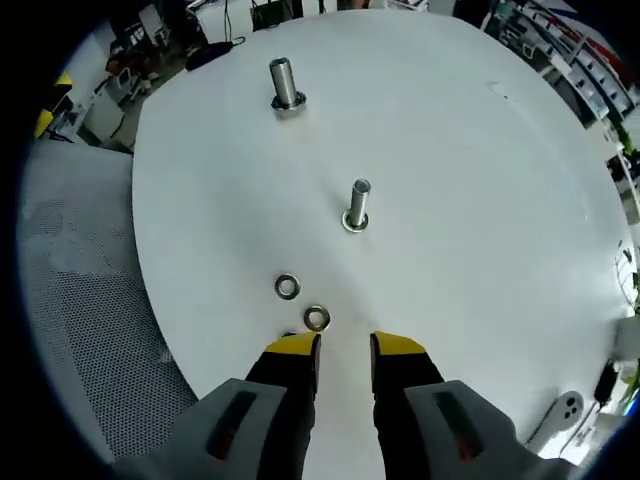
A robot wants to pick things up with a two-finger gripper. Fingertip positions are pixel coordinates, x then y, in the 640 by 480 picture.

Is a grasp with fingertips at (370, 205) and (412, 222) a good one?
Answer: No

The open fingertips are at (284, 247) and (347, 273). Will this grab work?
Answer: No

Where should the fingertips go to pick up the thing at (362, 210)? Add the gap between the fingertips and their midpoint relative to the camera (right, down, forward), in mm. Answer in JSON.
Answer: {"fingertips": [[340, 190], [374, 228]], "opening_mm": 34, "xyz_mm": [14, -21, 136]}

